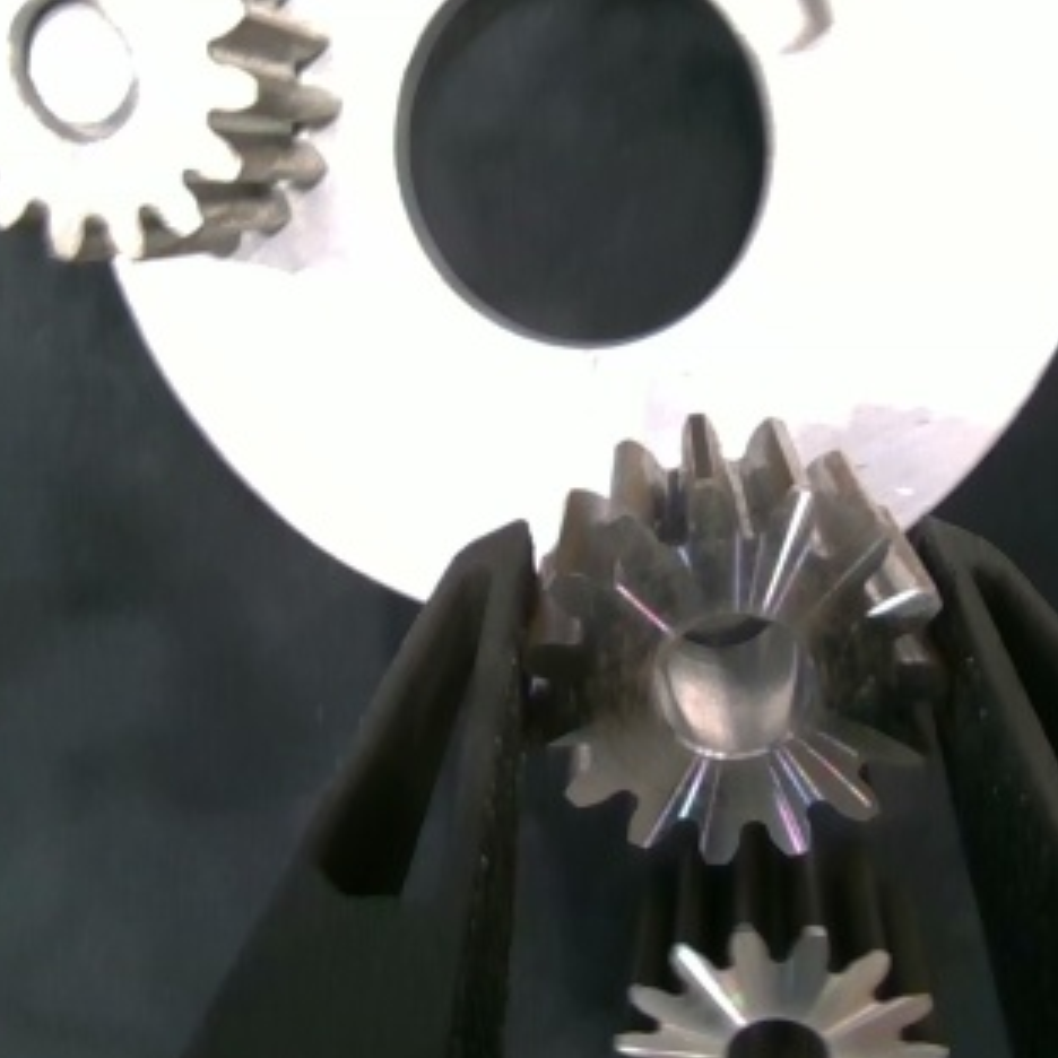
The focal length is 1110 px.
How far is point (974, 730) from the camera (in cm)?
9.9
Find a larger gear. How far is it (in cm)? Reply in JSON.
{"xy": [744, 601], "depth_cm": 10.4}
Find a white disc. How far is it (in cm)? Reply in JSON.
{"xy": [405, 418], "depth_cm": 16.0}
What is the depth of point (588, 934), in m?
0.196
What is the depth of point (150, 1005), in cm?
21.3
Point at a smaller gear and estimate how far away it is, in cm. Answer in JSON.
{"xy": [781, 1046], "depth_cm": 16.6}
